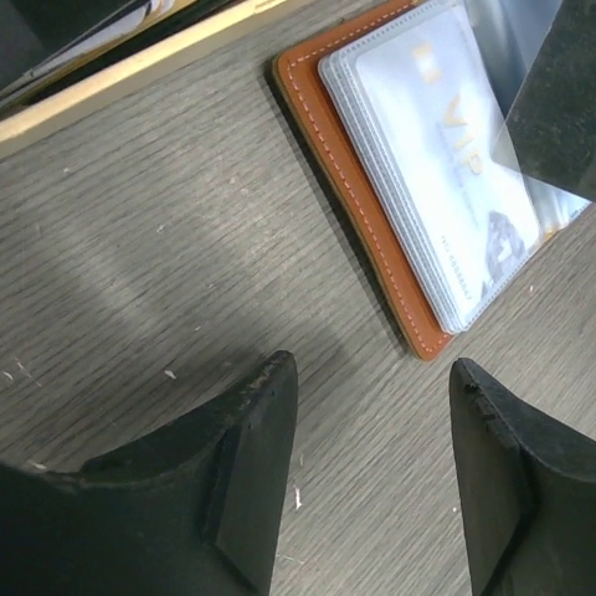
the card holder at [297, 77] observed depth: 6 in
